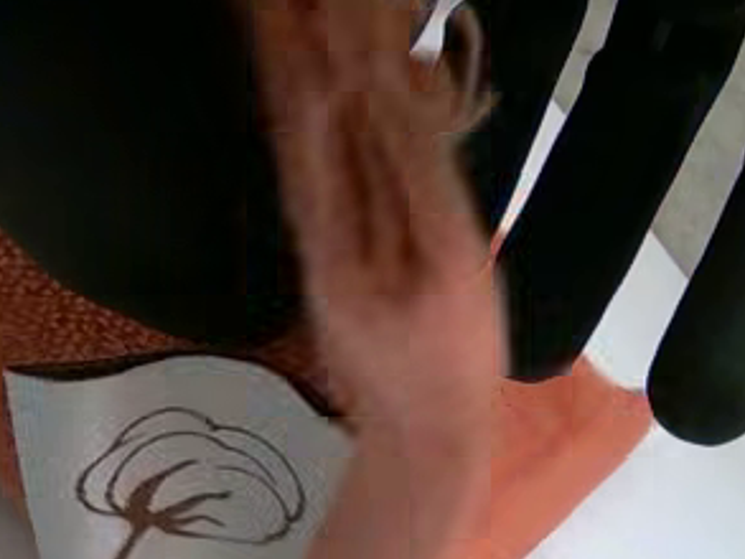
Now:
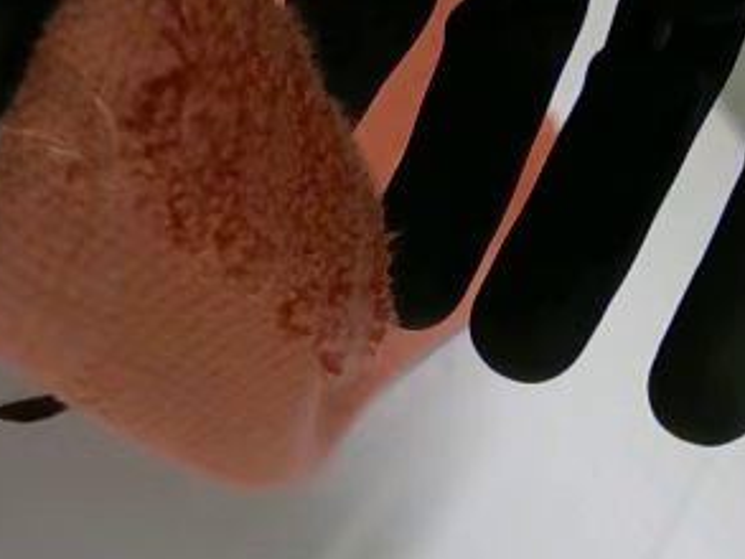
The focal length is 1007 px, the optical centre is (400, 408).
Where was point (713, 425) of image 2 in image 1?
on the gripper
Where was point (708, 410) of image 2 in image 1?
on the gripper
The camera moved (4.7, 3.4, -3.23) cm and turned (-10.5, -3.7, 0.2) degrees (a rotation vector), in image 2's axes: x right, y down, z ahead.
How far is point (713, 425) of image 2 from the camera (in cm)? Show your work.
Same point in image 1: it moves with the camera, so can't triangulate
Estimated depth ≈ 11.9 cm
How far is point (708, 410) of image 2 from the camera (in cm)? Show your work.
Same point in image 1: it moves with the camera, so can't triangulate
Estimated depth ≈ 11.8 cm
